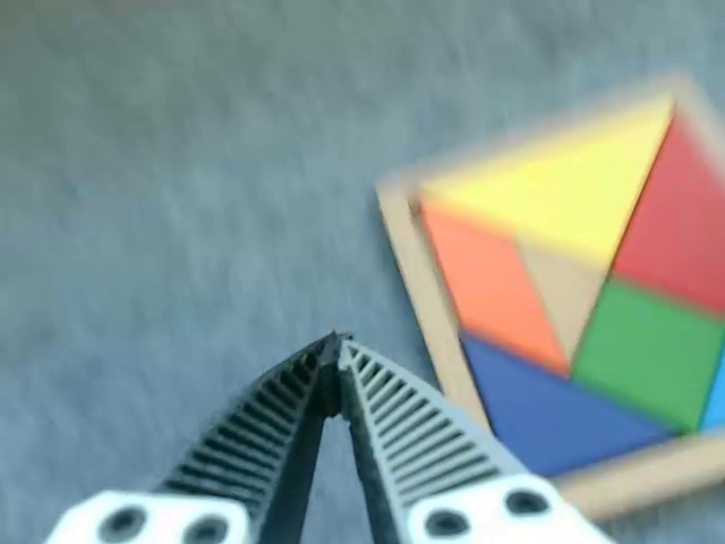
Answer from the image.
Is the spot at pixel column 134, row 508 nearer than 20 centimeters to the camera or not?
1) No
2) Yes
2
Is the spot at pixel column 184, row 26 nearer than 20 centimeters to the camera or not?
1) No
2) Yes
1
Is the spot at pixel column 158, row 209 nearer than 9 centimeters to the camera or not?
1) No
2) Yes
1
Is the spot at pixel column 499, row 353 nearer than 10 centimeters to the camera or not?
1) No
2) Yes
1
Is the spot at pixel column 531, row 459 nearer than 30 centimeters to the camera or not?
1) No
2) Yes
2
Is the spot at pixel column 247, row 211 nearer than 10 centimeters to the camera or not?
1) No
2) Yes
1
